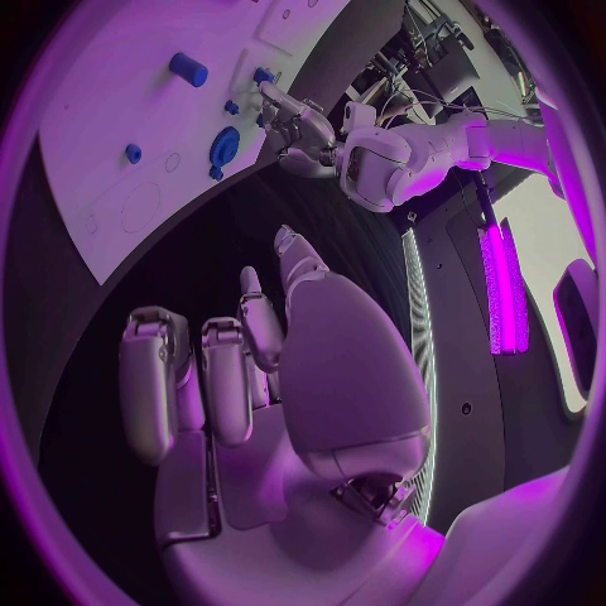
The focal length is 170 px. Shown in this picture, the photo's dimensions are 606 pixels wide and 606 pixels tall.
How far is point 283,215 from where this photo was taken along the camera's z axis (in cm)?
77.7

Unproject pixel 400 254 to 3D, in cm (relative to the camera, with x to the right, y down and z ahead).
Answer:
(136.8, -50.4, 199.0)

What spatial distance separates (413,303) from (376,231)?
73.8 cm

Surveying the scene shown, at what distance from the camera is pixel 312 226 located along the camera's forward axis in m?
0.929

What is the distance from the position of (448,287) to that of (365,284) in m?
1.039

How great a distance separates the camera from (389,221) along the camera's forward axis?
216.2cm

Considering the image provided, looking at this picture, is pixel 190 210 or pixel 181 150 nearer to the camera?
pixel 181 150

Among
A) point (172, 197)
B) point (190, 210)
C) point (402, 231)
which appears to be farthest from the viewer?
point (402, 231)

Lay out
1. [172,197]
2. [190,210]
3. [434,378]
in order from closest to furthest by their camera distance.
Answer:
[172,197] → [190,210] → [434,378]

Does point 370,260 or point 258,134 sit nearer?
point 258,134

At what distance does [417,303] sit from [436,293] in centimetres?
22.4

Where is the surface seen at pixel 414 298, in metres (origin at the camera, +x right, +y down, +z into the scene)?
(1.286, -0.029, 1.618)

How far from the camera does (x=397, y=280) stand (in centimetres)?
158.1

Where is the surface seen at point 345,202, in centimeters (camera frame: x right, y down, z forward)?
(41.2, -68.7, 134.9)

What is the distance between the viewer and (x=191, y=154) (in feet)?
0.619

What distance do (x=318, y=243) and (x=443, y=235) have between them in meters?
1.875

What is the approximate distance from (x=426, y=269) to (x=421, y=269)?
0.229 feet

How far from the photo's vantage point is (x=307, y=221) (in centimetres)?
91.0

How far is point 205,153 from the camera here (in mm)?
214

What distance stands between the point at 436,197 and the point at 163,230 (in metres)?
2.960

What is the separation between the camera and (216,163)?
0.789ft

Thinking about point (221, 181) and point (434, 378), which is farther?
point (434, 378)

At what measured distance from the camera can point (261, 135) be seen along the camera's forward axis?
0.321 m
